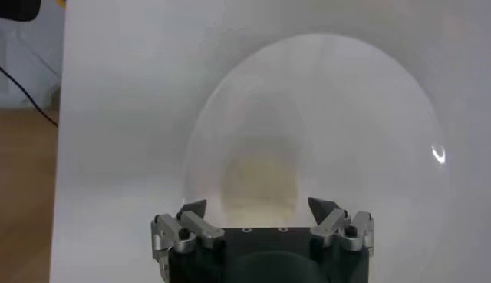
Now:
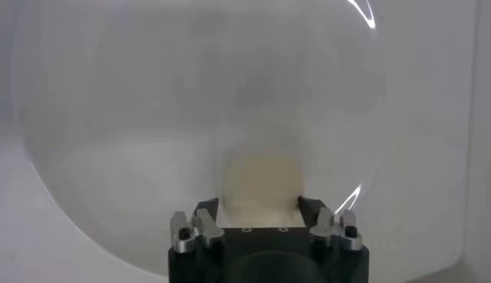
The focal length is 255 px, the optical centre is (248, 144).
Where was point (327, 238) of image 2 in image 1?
on the gripper
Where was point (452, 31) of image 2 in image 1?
out of view
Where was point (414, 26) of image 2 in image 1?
[467, 130]
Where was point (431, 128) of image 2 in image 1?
[480, 218]
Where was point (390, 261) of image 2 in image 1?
out of view
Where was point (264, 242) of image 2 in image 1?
on the gripper
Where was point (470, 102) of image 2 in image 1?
out of view
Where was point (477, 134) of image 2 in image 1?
out of view
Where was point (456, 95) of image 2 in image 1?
out of view
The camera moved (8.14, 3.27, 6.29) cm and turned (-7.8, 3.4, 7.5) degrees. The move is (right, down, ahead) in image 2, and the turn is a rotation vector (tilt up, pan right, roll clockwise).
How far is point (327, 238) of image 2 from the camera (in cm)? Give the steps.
Same point in image 1: it moves with the camera, so can't triangulate
Depth by eye ≈ 15.3 cm
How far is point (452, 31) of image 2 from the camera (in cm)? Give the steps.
Same point in image 1: out of view, so can't triangulate
Depth by eye ≈ 32.2 cm
